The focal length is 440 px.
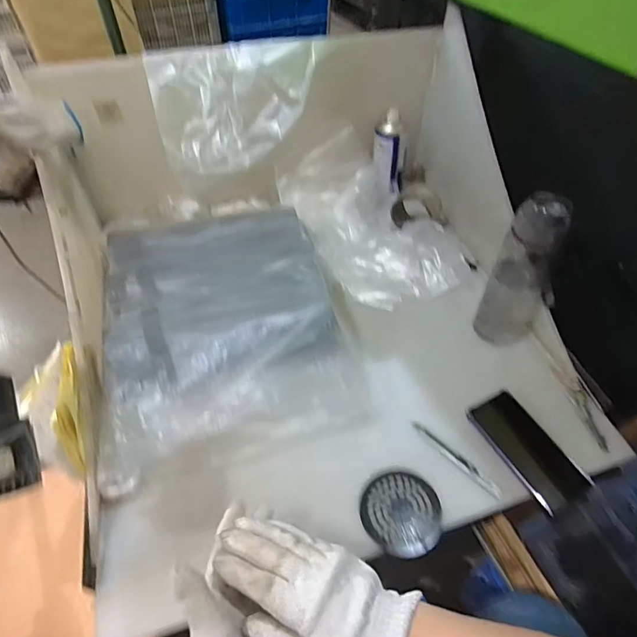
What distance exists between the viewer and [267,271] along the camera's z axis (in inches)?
25.15

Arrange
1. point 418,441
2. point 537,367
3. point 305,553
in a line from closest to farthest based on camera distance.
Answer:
point 305,553
point 418,441
point 537,367

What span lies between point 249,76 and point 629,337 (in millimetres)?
731

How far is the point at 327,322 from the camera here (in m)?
0.60

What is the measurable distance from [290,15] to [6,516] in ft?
6.88

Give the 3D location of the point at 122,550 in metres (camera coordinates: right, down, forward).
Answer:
(-0.219, 0.260, 0.494)

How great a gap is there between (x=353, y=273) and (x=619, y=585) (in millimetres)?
587

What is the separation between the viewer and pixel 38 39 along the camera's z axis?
165.7 centimetres

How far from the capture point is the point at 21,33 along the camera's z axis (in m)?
1.67

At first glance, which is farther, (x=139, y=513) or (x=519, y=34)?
(x=519, y=34)

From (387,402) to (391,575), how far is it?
17.12 inches

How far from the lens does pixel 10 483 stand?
12.58 inches

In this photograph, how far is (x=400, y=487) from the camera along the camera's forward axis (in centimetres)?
54.0

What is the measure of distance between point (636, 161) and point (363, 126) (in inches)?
17.12

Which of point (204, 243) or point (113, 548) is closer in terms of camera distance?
point (113, 548)

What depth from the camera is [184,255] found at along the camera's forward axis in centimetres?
66.1

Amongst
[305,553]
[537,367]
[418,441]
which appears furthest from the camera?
[537,367]

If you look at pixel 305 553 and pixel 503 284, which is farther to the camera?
pixel 503 284

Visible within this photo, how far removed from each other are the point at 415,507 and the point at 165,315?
0.40m

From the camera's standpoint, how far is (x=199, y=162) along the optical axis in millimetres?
664

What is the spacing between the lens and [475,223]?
74.2 cm

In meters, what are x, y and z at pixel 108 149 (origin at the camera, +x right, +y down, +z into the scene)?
(-0.345, -0.279, 0.746)

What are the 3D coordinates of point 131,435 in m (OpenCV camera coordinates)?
(-0.211, 0.132, 0.502)
